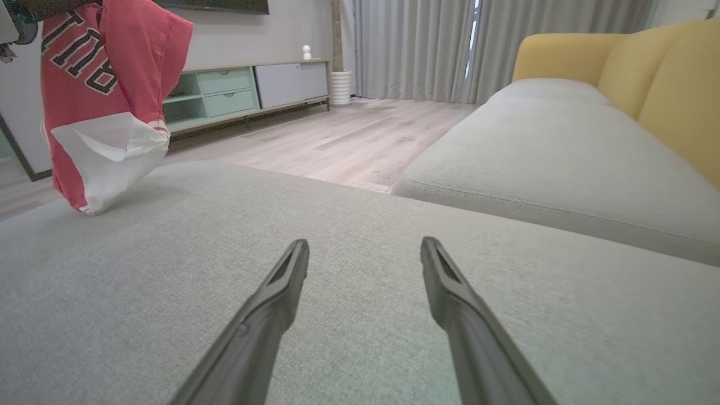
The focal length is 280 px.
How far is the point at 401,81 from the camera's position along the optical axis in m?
3.52

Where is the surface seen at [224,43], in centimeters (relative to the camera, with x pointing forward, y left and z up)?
(222.2, 111.1, 149.1)

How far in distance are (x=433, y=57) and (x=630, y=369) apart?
3.76 meters

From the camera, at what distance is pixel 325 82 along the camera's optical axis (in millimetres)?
2841

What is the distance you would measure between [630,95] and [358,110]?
91.11 inches

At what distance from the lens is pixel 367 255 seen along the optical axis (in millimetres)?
242

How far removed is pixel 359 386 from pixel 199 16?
108.66 inches

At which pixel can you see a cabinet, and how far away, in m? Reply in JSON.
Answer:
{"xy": [235, 90], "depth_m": 2.052}

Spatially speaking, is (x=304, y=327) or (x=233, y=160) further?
(x=233, y=160)

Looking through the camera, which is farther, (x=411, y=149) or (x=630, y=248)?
(x=411, y=149)

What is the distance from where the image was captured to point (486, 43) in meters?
2.91

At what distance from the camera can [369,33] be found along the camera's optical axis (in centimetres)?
345.3

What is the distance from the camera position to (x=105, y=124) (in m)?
0.31

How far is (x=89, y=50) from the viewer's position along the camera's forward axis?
28.6 cm

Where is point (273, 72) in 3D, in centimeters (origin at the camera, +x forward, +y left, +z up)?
(225.9, 71.8, 125.2)

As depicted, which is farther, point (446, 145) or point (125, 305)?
point (446, 145)

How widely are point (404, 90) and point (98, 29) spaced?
12.147 ft

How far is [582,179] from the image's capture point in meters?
0.44
